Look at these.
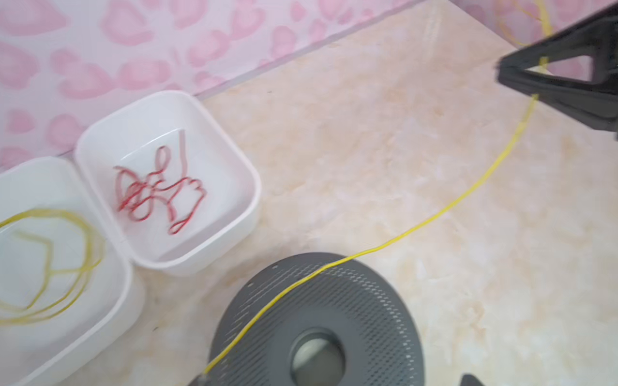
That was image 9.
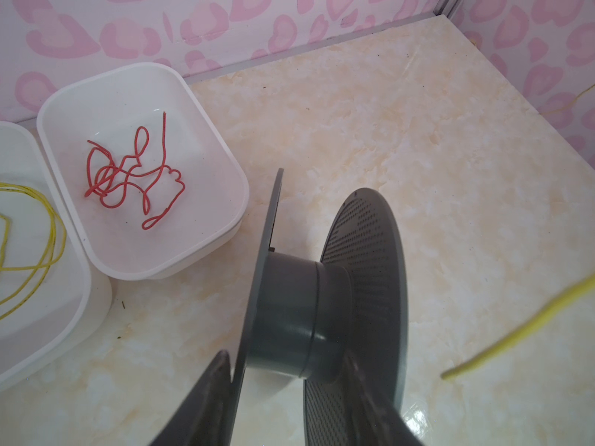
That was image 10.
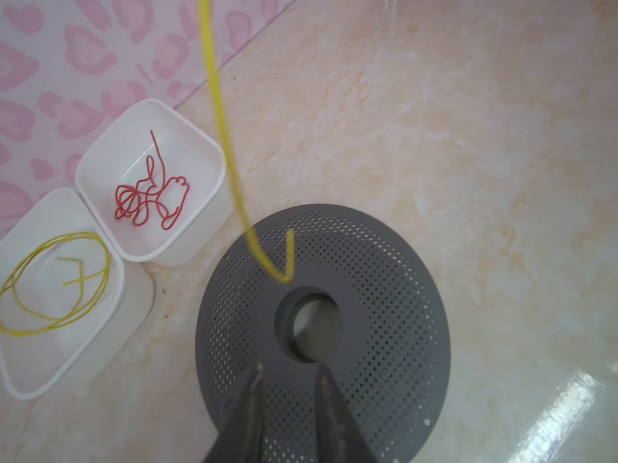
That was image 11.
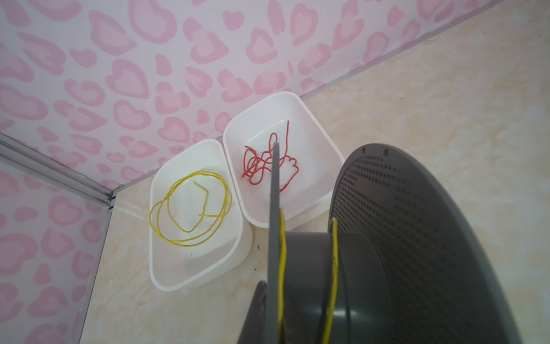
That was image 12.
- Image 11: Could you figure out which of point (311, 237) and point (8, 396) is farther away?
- Point (8, 396).
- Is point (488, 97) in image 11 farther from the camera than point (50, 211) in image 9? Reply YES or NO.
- NO.
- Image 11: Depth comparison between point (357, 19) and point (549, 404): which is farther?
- Point (357, 19).
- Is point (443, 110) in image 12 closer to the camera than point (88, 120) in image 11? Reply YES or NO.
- YES.
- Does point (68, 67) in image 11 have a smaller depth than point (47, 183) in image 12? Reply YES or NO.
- YES.
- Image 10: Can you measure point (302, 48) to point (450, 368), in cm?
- 51.6 cm.
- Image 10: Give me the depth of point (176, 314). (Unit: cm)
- 27.2 cm.
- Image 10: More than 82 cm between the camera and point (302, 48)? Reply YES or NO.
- NO.
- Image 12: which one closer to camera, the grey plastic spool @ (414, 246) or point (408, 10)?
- The grey plastic spool @ (414, 246).
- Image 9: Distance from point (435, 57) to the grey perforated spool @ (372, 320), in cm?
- 50.0 cm.
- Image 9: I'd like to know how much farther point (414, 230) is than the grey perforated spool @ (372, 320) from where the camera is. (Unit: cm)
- 12.0 cm.
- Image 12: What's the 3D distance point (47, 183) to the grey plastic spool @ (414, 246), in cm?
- 71.2 cm.
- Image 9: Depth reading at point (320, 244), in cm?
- 42.7 cm.
